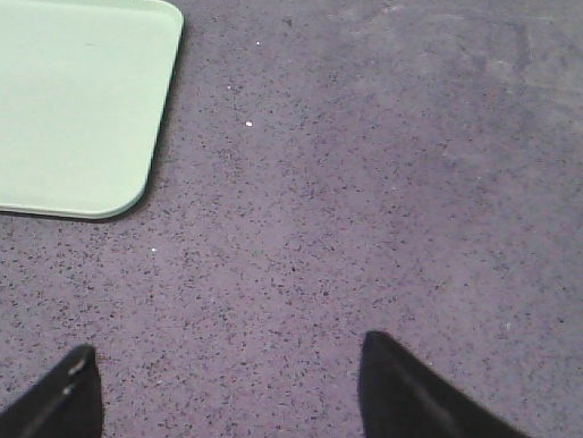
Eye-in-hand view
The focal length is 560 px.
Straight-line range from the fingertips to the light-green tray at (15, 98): 41 centimeters.
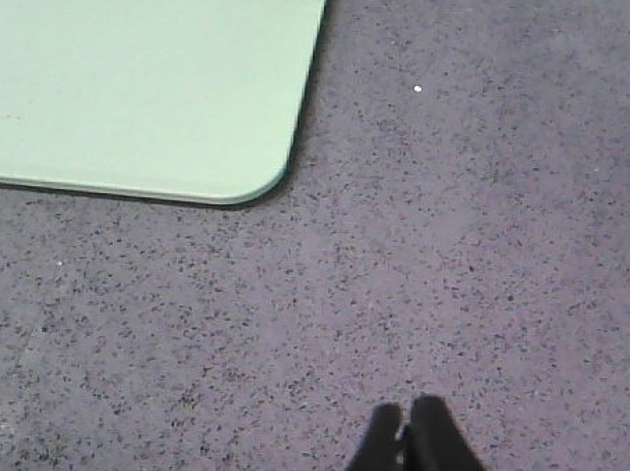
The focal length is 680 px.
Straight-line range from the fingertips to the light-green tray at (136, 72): 39 centimeters.
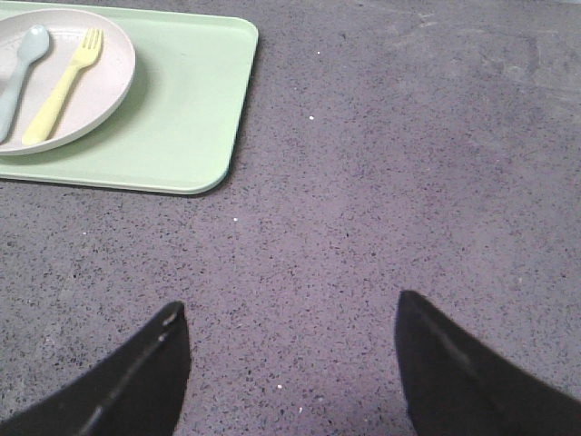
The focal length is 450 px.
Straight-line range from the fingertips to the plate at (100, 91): 43 centimeters.
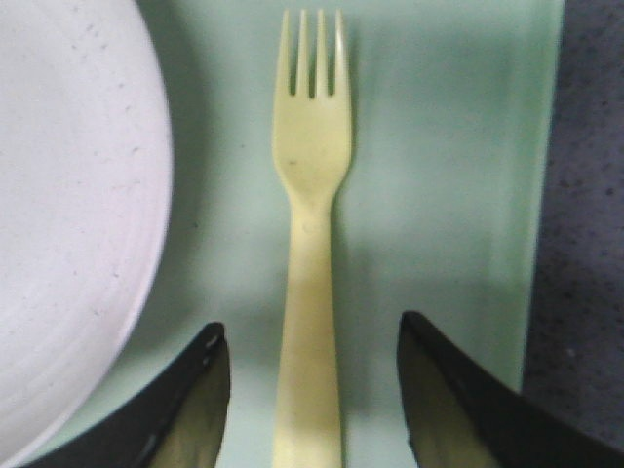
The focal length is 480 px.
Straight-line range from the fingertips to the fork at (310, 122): 7 centimeters.
